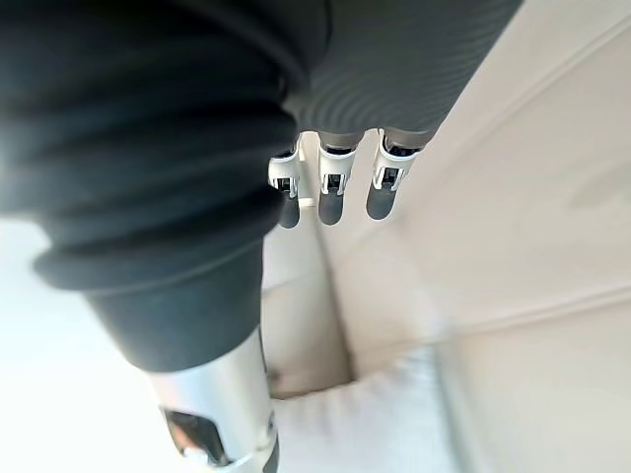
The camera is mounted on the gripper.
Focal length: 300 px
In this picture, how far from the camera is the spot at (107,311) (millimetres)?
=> 62 millimetres.
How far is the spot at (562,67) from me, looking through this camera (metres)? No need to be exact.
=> 0.23 metres.
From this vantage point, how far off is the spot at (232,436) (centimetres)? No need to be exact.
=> 8 centimetres.
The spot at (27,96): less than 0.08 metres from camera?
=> Yep.
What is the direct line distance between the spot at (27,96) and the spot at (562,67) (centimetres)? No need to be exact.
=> 34 centimetres.
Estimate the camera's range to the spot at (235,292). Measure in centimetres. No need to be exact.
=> 7 centimetres.
